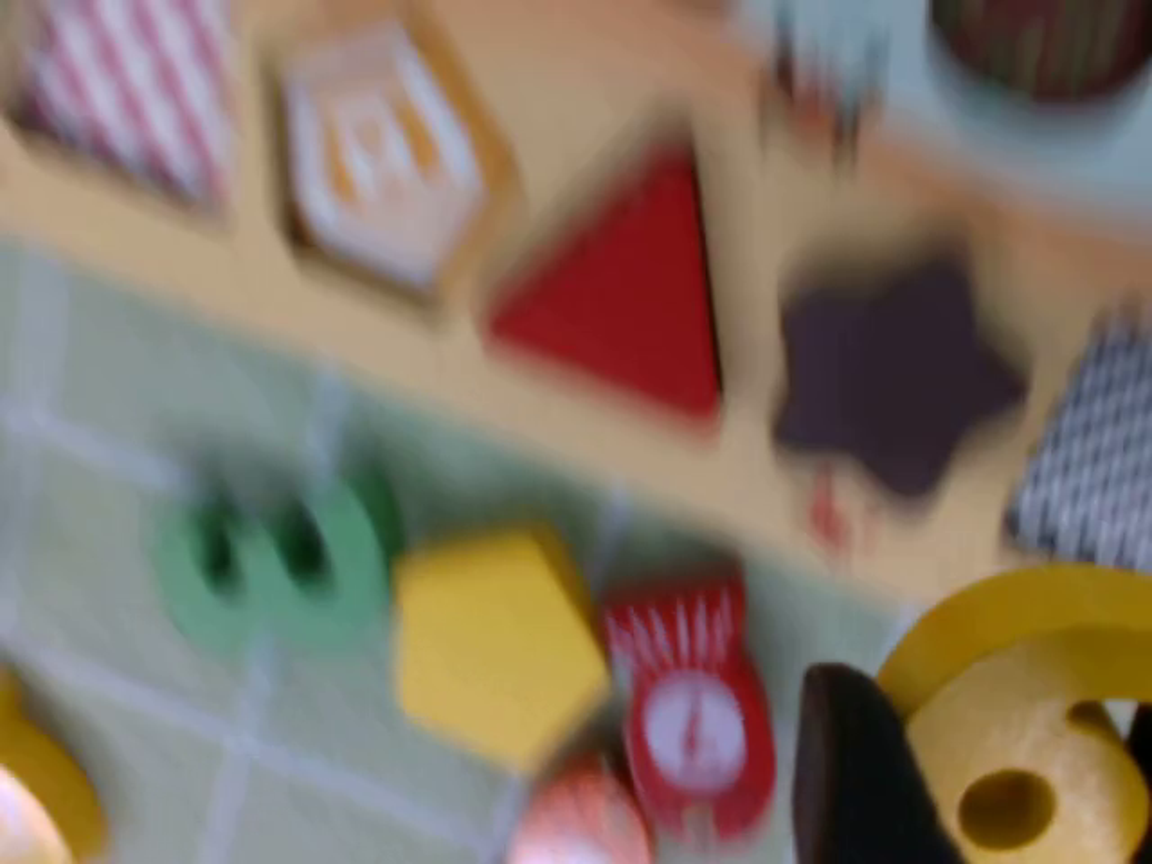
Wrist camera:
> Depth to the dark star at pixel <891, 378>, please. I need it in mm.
approximately 160 mm
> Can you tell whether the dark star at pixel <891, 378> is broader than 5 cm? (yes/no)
no
